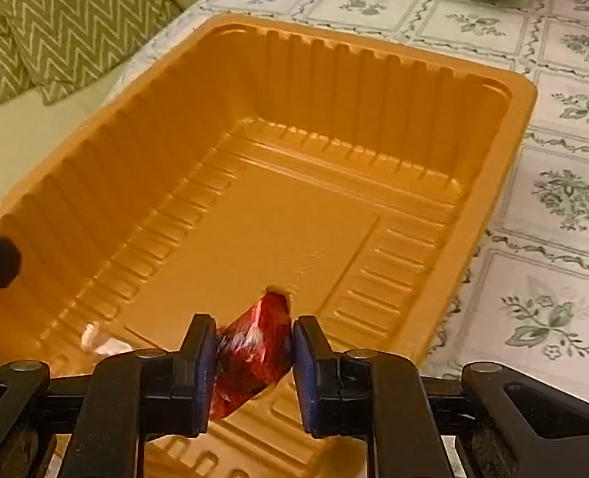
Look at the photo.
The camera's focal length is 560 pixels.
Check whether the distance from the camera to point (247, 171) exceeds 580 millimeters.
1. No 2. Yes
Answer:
1
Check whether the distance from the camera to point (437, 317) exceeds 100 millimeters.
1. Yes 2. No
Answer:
1
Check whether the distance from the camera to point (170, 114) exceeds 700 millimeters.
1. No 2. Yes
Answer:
1
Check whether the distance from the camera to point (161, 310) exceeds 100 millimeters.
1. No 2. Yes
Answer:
2
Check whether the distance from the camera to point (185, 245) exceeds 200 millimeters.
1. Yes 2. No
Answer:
1
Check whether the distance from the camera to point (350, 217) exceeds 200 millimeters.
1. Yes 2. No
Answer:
1
